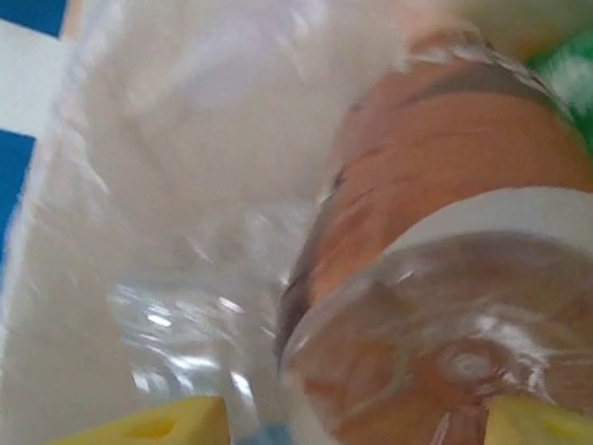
The point at (371, 259) is at a depth of 10 cm.
In this image, the depth of the point at (434, 250) is roughly 10 cm.
By my estimate, the point at (194, 4) is 17 cm from the camera.
The point at (241, 346) appears at a camera distance of 16 cm.
The camera sees the point at (350, 38) at a depth of 19 cm.
The camera is separated from the point at (44, 336) by 21 cm.
